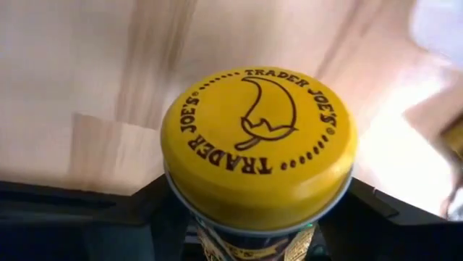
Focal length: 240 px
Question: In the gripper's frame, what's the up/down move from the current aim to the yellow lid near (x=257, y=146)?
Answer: Up 3.1 centimeters

